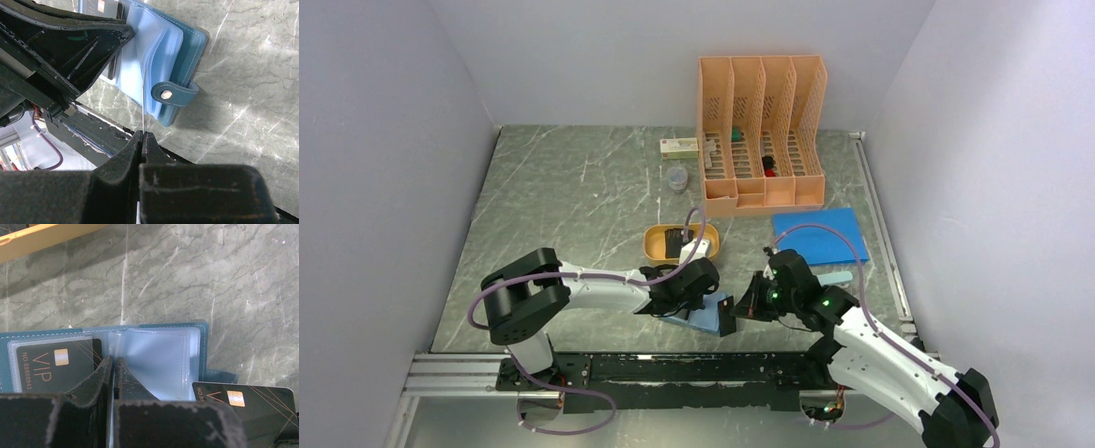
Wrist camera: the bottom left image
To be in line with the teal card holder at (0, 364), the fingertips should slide 7.5 centimetres to the left.
